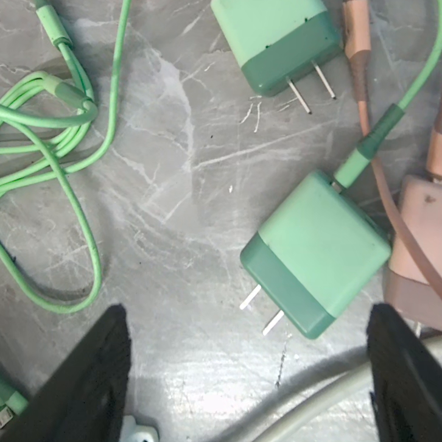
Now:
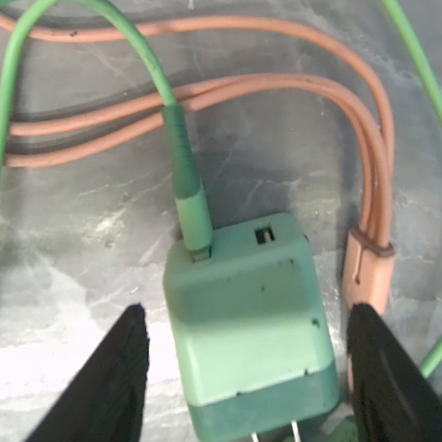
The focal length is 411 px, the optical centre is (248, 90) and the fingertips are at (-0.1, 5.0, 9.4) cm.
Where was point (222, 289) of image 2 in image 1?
out of view
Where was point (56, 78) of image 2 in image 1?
out of view
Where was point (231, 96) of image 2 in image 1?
out of view
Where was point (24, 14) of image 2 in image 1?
out of view
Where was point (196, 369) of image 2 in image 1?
[236, 39]
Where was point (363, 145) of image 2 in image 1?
out of view
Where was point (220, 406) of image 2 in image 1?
[258, 59]
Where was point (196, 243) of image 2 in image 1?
out of view
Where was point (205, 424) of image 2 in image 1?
[253, 75]
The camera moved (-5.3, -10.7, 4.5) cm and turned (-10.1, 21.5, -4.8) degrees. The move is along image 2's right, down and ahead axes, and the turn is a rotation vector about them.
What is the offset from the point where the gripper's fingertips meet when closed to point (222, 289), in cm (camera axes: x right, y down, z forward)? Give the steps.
Same point in image 1: out of view, so can't triangulate
Depth ≈ 9.6 cm
Right of the camera ≈ -0.6 cm
Down from the camera ≈ 4.4 cm
From the fingertips = (right, down, depth) - fingertips = (-0.6, 4.4, 9.6) - (-0.1, 5.0, 9.4) = (-0.5, -0.6, 0.2) cm
Between the fingers? yes
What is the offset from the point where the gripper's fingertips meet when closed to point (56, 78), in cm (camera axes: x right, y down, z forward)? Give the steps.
Same point in image 1: out of view, so can't triangulate
Depth ≈ 12.1 cm
Right of the camera = (x - centre x) · depth / focal length = (56 - 248) · 12.1 / 411 = -5.7 cm
Down from the camera = (y - centre y) · depth / focal length = (78 - 90) · 12.1 / 411 = -0.4 cm
From the fingertips = (right, down, depth) - fingertips = (-5.7, -0.4, 12.1) - (-0.1, 5.0, 9.4) = (-5.6, -5.4, 2.7) cm
Between the fingers? no
